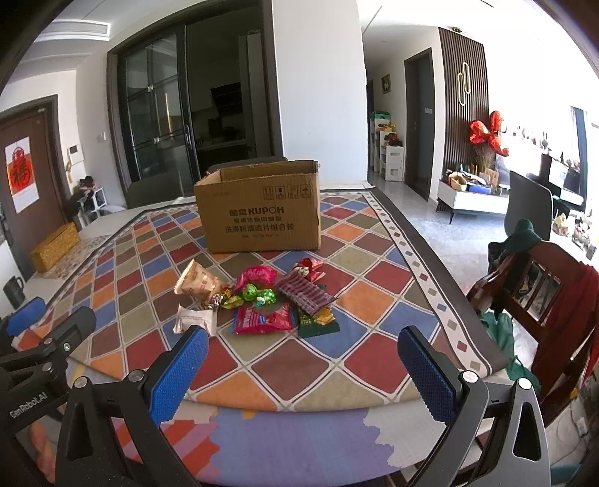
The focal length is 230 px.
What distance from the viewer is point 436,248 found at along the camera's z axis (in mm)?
1760

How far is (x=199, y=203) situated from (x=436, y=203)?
2.773m

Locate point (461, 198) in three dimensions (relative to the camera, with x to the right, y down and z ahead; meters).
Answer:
(1.620, -0.609, 1.903)

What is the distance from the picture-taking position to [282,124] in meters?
1.370

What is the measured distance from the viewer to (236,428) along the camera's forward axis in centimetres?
17.8

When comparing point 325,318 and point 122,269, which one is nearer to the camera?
point 325,318

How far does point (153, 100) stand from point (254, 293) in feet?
6.721

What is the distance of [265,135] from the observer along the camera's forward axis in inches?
61.18

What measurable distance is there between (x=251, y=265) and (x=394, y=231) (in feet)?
1.053

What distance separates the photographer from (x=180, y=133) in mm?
1485

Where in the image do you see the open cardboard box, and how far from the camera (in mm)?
(262, 209), 399 mm

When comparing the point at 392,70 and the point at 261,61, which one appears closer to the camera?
the point at 261,61

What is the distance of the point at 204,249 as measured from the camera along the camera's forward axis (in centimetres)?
48.4

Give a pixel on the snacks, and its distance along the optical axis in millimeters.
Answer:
[258,300], 301 millimeters

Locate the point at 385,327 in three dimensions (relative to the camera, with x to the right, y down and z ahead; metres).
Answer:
(0.108, 0.090, 0.277)

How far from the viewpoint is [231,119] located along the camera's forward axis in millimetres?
3094

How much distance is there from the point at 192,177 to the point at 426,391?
2019 millimetres

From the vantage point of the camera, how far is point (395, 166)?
3311 millimetres

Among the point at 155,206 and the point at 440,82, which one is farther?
the point at 440,82
